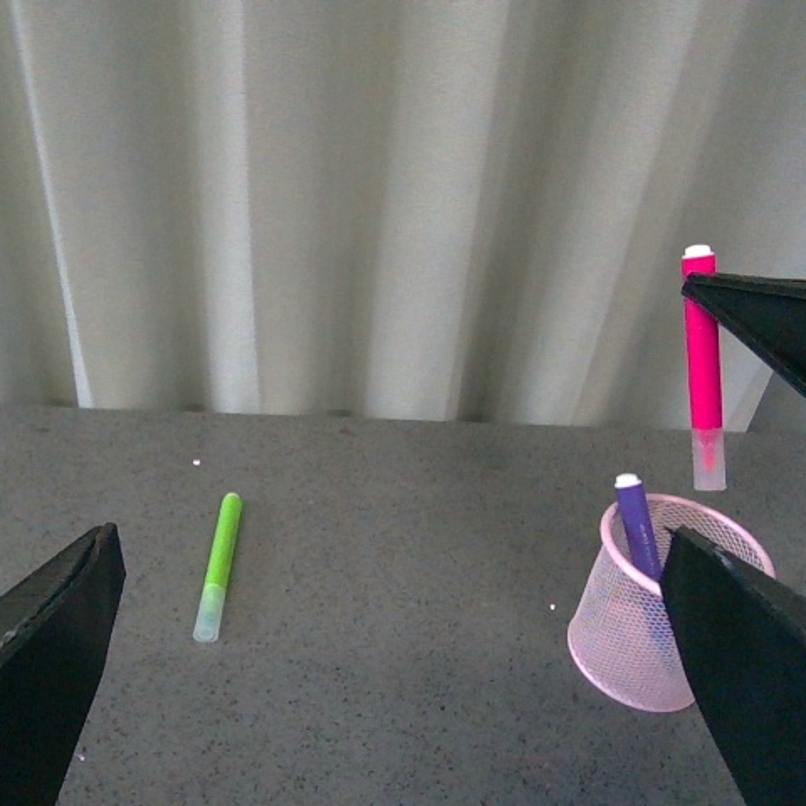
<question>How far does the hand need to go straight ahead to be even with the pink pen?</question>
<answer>20.8 cm</answer>
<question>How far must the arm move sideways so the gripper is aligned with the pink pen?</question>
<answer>right 16.5 cm</answer>
